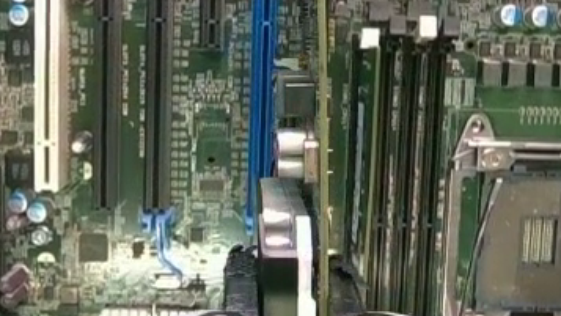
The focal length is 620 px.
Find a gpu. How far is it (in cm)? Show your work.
Position in the image: (285, 280)
Edges: (260, 312), (317, 311)
Size in pixels = sqrt((317 - 260)^2 + (312 - 311)^2) = 57 px
Actual size: about 1.2 cm
Depth = focal length * actual size / size in pixels = 620 * 1.2 / 57 = 13.1 cm
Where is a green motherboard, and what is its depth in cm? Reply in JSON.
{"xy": [181, 217], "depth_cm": 25.0}
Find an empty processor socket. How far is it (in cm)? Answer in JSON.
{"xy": [541, 241], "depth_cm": 25.4}
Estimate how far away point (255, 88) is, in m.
0.24
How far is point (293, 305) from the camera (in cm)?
12.9
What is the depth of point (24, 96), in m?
0.24
